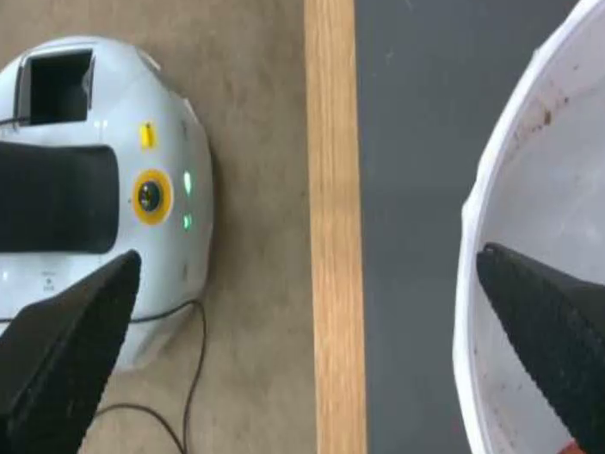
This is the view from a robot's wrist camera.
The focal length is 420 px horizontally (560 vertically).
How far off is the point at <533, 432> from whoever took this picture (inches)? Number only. 9.8
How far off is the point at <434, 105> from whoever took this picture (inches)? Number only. 10.2
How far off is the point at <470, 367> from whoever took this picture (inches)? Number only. 6.7
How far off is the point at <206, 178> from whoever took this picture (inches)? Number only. 37.0
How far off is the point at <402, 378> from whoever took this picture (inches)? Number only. 10.4
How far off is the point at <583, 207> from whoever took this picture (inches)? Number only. 9.5
